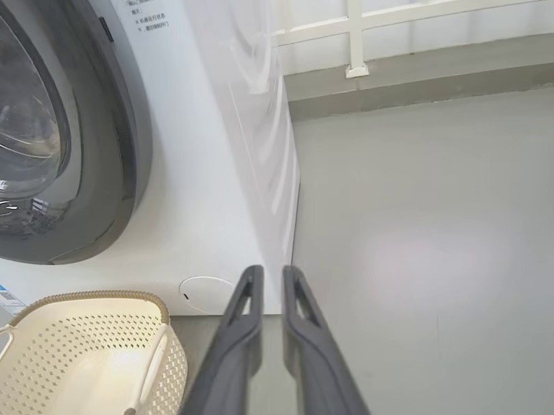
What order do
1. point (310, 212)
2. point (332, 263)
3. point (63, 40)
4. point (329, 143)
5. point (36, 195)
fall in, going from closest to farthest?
1. point (63, 40)
2. point (36, 195)
3. point (332, 263)
4. point (310, 212)
5. point (329, 143)

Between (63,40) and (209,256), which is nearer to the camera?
(63,40)

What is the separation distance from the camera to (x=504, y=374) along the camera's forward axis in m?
0.406

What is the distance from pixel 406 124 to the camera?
0.963m

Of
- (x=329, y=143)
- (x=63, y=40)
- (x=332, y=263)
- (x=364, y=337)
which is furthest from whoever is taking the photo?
(x=329, y=143)

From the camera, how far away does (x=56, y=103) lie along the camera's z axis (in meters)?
0.293

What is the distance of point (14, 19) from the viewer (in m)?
0.256

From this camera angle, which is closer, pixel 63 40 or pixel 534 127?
pixel 63 40

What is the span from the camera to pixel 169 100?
1.024 feet

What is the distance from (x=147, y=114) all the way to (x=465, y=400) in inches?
18.79

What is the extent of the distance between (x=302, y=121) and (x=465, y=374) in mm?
849

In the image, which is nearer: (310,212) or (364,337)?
(364,337)

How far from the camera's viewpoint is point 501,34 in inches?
42.15

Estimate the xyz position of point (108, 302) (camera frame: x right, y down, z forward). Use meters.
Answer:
(-0.257, 0.146, 0.493)

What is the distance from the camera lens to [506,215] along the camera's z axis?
24.12 inches

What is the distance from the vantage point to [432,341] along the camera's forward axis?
0.457 m

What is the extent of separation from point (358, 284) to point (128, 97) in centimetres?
44.2

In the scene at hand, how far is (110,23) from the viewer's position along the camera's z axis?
10.49 inches

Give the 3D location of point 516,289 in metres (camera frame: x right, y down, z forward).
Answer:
(0.350, 0.119, 0.492)

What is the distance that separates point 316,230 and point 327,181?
175 millimetres

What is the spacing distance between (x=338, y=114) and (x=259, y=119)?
26.60 inches

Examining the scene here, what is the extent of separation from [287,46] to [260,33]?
0.678 meters

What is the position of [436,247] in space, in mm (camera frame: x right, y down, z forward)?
(276, 71, 588)
